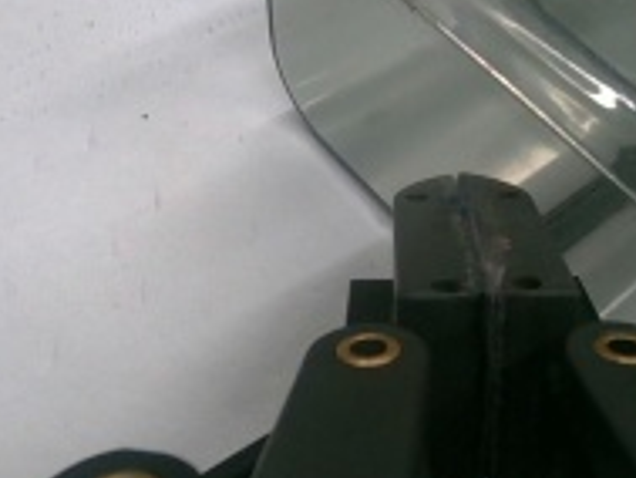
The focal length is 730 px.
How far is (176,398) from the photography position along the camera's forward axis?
4.34 inches

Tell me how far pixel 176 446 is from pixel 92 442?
12 millimetres

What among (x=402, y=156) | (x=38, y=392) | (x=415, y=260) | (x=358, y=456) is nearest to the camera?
(x=358, y=456)

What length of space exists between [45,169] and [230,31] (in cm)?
4.6

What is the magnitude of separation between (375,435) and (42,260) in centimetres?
7.8

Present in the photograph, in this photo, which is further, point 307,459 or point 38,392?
point 38,392

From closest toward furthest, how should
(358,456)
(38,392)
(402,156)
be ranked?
(358,456), (38,392), (402,156)

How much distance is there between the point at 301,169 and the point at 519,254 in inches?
2.22

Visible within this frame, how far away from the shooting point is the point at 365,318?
91 millimetres

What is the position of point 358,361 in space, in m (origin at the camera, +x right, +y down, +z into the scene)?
(0.004, 0.013, 0.075)

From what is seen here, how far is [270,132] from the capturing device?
0.140 metres

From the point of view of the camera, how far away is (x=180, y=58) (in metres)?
0.149

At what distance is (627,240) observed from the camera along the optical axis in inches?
4.96

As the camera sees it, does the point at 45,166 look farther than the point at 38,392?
Yes

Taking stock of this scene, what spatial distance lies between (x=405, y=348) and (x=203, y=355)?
0.047 metres

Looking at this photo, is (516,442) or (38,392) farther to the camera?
(38,392)

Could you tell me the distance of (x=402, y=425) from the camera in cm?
6.4

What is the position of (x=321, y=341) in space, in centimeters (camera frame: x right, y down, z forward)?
(0.1, 1.1, 7.9)

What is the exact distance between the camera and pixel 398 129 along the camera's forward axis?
135 mm

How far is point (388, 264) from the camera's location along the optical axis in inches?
4.88

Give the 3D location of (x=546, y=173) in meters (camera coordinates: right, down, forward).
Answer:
(0.042, -0.012, 0.132)

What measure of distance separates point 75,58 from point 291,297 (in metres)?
0.066

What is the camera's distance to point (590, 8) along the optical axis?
16.8 cm
